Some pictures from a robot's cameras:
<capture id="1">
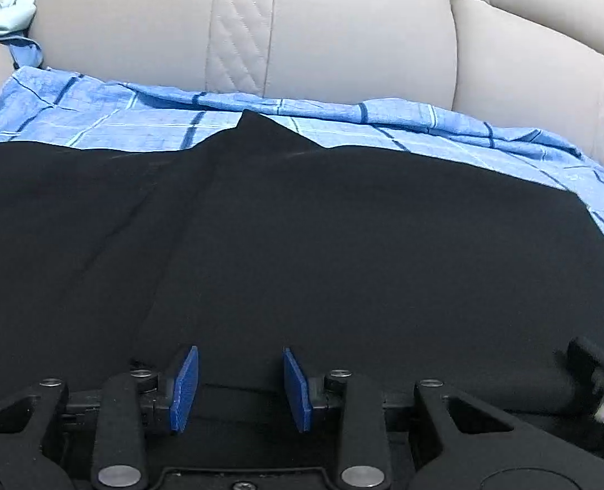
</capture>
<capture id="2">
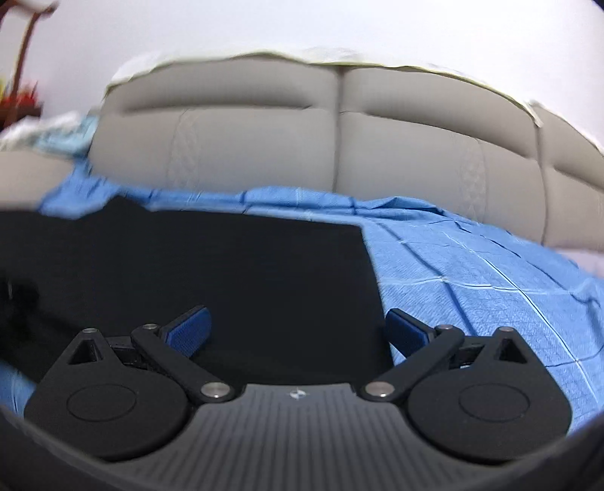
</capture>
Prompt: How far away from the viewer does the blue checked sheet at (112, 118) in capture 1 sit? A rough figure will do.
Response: about 17 inches

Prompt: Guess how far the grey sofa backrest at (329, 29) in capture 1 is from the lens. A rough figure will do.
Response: about 21 inches

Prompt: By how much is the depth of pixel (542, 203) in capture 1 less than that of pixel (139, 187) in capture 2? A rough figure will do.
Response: 11 inches

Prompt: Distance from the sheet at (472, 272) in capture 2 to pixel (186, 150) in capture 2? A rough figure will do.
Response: about 23 inches

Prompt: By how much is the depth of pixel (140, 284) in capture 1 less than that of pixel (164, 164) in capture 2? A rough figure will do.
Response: 15 inches

